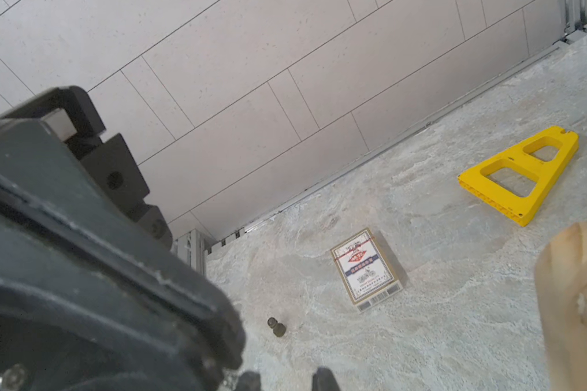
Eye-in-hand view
### How much lateral travel brings the tool tip in line with the card deck @ (367,271)? Use inches. Answer in JSON. Count right as positive.
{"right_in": 4.0}

### What is the depth gap between the gripper fingertips and the card deck @ (367,271), along the approach direction only? Use inches. Answer in JSON.
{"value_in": 12.2}

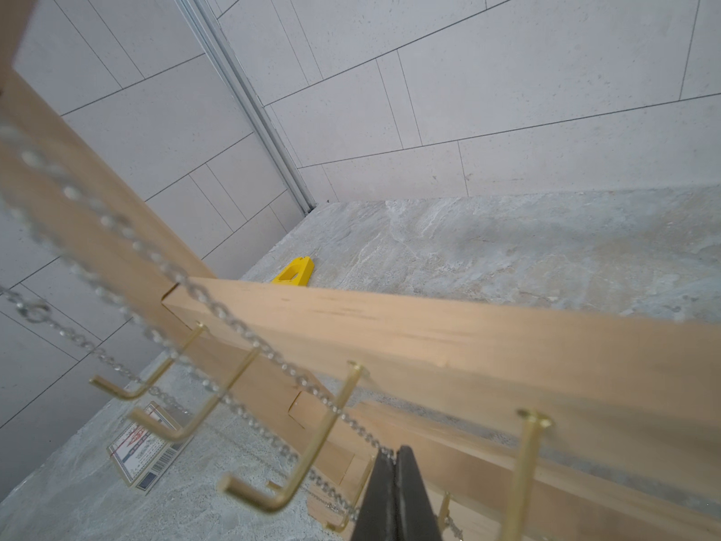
### How much lateral travel brings the tool tip in line with the printed card @ (147,445)? Use inches. Answer in JSON. Use signs: + is right.
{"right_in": -10.4}

### What is the depth gap between the gripper fingertips and the printed card @ (147,445), along the approach direction only? Use inches. Answer in JSON.
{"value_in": 6.1}

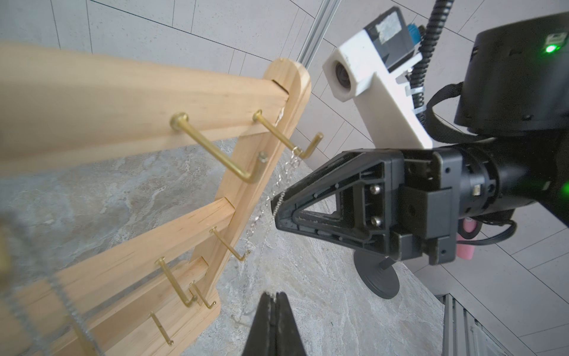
### How much lateral travel brings the tool tip in line with the jewelry display stand @ (123,92)? Use inches. Answer in JSON. Count right as positive.
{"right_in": -1.7}

